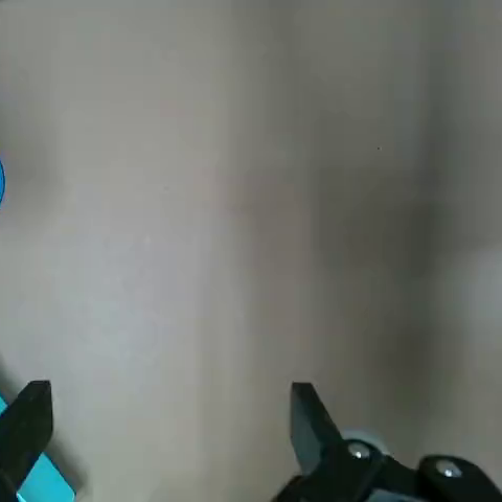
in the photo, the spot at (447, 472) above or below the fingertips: Below.
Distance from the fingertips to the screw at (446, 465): 9.2 cm.
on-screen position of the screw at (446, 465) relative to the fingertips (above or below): Below.
